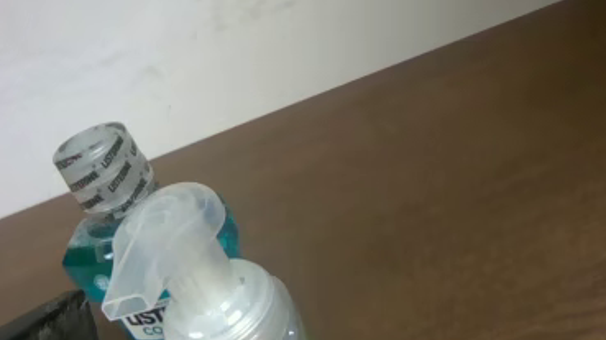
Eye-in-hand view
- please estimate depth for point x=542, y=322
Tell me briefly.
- Maybe 28.5 centimeters.
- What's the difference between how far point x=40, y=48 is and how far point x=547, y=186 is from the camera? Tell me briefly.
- 20.1 centimeters more distance.
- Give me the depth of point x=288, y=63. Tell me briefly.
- Somewhere near 61.6 centimeters.
